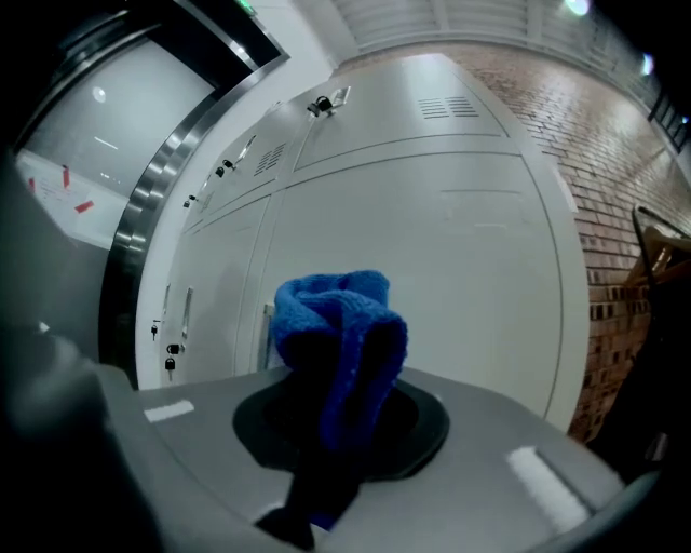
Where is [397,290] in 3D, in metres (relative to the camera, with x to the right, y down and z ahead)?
(0.035, 0.010, 0.108)

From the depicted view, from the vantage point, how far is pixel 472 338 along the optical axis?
0.081 metres

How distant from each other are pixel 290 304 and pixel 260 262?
0.410ft

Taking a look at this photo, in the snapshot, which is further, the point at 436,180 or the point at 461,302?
the point at 436,180

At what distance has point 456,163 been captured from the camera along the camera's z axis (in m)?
0.109

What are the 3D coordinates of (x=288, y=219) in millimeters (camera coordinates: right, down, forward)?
(-65, -63, 172)

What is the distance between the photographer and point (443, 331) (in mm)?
90

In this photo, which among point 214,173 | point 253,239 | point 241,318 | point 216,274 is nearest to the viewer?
point 241,318

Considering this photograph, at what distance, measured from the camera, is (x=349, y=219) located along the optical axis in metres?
0.138

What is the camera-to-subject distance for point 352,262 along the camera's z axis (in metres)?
0.126

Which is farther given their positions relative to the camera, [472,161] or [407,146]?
[407,146]

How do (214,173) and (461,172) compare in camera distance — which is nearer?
(461,172)

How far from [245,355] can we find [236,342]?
0.023 meters

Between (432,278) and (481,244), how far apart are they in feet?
0.137

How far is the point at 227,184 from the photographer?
0.318 meters

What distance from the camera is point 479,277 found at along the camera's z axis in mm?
87

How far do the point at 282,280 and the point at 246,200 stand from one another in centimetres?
18.8

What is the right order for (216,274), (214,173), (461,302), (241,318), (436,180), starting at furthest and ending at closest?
(214,173), (216,274), (241,318), (436,180), (461,302)

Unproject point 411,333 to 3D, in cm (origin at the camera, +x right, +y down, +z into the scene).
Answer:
(4.2, 3.7, 9.7)

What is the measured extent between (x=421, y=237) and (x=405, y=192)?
0.043 metres

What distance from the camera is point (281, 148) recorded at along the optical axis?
24.1 cm

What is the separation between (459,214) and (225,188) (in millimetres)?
467

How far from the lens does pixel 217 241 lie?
0.247 meters
